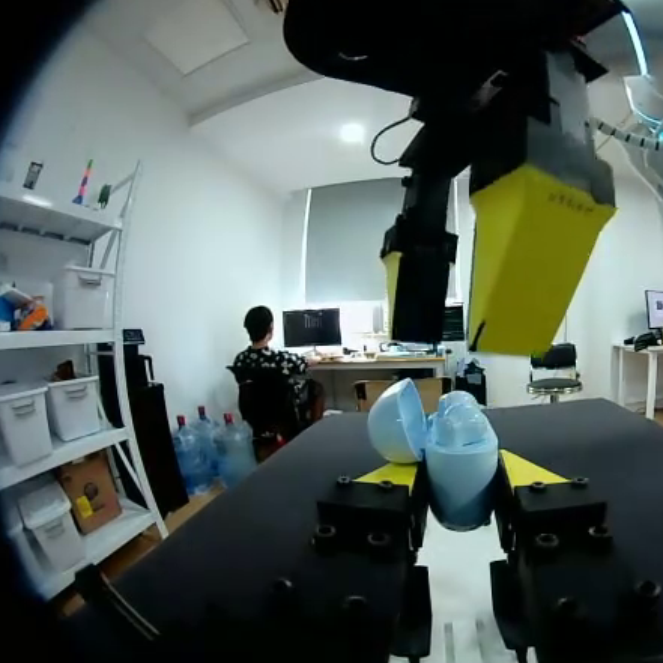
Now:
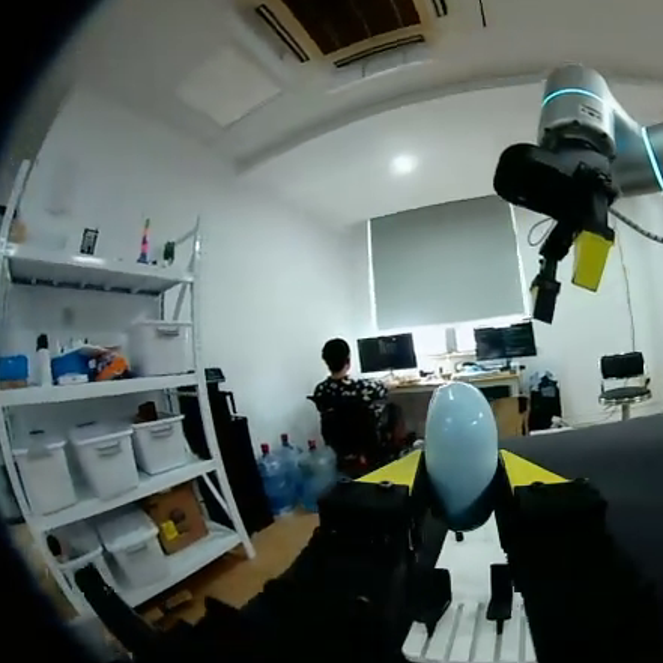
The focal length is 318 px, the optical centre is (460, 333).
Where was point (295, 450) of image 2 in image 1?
[211, 423]
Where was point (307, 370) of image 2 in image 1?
[233, 343]
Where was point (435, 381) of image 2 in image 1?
[358, 359]
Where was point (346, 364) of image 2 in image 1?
[268, 334]
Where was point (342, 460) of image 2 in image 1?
[258, 437]
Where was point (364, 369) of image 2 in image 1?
[287, 342]
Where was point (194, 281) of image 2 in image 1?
[123, 229]
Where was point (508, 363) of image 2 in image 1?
[435, 346]
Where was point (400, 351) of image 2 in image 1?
[326, 326]
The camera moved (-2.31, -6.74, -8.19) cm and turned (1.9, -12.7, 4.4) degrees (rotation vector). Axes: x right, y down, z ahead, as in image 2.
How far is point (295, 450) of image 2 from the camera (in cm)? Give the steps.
Match in image 1: (211, 423)
Lens distortion: too large to triangulate
Depth ≈ 184.1 cm
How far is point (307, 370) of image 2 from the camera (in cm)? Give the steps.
Match in image 1: (233, 343)
Lens distortion: too large to triangulate
Depth ≈ 247.0 cm
